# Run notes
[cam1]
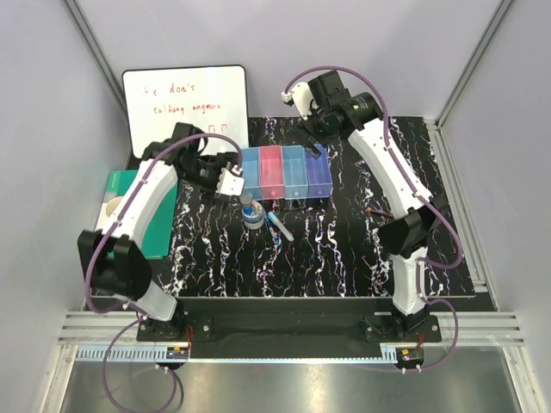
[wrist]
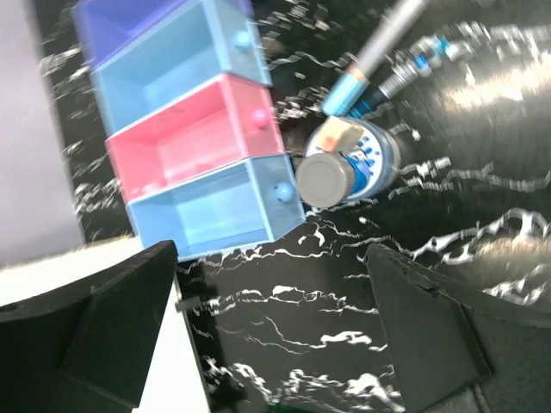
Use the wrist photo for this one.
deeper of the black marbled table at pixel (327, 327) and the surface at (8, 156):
the surface at (8, 156)
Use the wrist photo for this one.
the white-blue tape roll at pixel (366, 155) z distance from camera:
25 cm
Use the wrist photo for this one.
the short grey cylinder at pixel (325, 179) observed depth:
19 cm
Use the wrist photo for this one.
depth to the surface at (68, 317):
7 cm
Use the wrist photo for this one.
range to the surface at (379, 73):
30 cm
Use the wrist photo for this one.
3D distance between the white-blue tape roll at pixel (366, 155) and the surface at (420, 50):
12 cm
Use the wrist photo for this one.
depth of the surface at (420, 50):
28 cm
